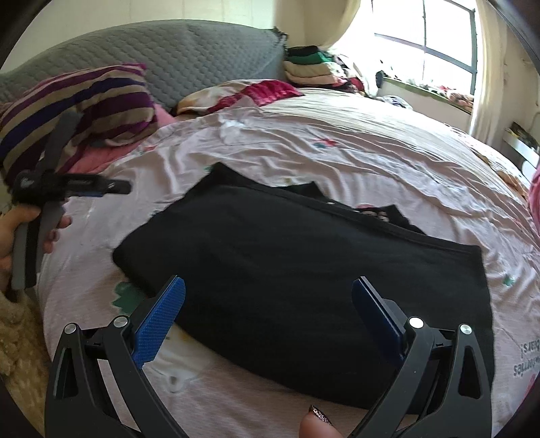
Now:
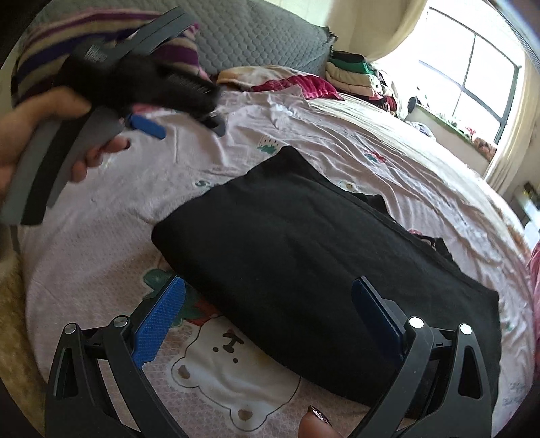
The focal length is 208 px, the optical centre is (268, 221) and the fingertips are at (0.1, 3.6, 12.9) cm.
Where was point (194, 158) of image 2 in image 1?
[152, 193]
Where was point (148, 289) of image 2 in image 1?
[117, 297]
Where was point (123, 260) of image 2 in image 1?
[101, 280]
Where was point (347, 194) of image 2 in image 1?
[275, 190]
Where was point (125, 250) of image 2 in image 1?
[102, 273]
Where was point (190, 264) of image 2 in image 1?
[140, 278]
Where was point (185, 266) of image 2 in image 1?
[137, 279]
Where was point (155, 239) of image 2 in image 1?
[116, 262]
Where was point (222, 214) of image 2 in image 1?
[157, 234]
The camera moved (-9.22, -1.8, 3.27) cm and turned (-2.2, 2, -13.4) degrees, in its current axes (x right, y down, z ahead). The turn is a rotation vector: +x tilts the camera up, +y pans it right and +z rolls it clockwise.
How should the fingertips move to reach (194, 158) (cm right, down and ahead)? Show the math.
Same point in image 1: (152, 193)
Lens distortion: too large to triangulate
Depth by eye ≈ 28.5 cm
Right of the camera ≈ -10.9 cm
Down from the camera ≈ -9.2 cm
Offset = (right, down, depth) - fingertips = (-10.9, -9.2, 28.5) - (0.1, 3.6, 12.9) = (-11.0, -12.8, 15.6) cm
If I closed now, would that point be between the fingertips? no
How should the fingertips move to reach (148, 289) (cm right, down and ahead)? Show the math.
Same point in image 1: (117, 297)
Lens distortion: too large to triangulate
Depth by eye ≈ 13.1 cm
Right of the camera ≈ -9.0 cm
Down from the camera ≈ 5.1 cm
Offset = (right, down, depth) - fingertips = (-9.0, 5.1, 13.1) - (0.1, 3.6, 12.9) = (-9.1, 1.5, 0.2) cm
If I closed now, would that point be between the fingertips? no
